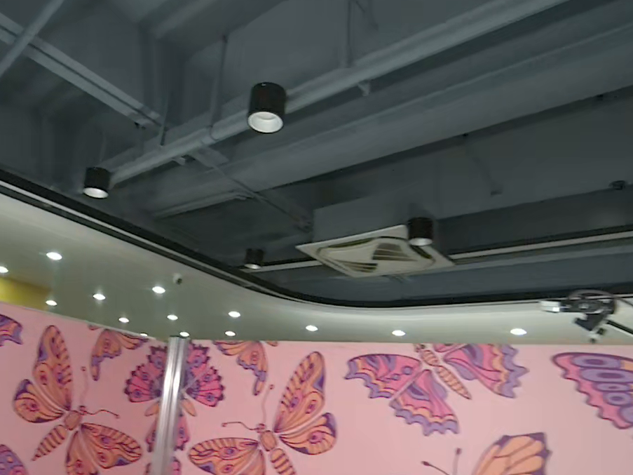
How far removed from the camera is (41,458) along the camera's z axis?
765 mm

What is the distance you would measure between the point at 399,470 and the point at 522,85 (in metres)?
2.115

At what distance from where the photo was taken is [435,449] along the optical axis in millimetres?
723

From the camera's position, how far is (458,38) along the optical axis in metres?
1.975

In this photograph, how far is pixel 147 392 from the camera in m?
0.977

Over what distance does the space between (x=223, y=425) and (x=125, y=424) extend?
20.7 centimetres

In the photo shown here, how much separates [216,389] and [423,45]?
63.01 inches

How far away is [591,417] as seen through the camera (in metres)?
0.643

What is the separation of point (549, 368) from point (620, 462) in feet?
0.388

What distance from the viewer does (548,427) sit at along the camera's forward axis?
2.176 feet

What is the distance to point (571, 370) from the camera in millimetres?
670

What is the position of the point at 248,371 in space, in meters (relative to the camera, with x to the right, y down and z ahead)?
(-0.145, 0.255, 0.943)

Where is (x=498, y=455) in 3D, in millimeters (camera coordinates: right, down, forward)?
(235, 275, 682)

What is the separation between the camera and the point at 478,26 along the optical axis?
1.914m

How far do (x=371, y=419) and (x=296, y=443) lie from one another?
15.2cm

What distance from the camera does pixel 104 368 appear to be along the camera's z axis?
0.900 m

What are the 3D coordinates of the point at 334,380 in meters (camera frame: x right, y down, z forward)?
(0.024, 0.235, 0.841)
